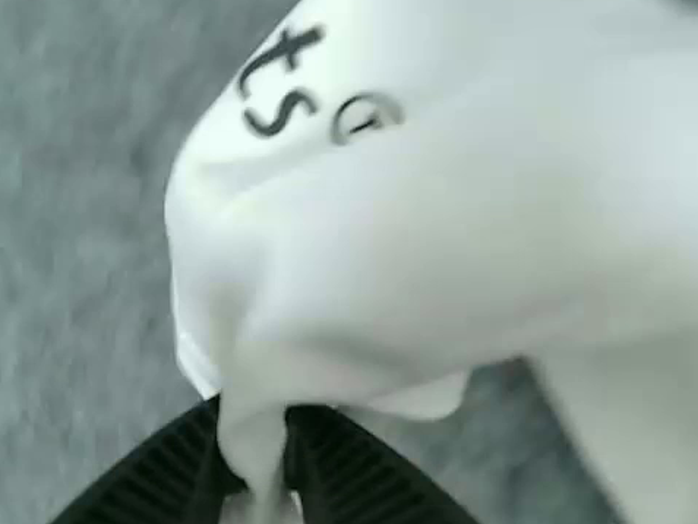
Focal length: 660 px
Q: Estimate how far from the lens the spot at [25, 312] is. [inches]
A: 7.0
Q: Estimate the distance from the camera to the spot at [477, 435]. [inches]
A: 6.5
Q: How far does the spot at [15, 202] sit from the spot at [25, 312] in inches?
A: 1.2
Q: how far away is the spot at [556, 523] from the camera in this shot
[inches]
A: 6.5
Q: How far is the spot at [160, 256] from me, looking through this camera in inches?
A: 6.9
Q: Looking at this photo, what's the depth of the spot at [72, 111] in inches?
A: 7.0
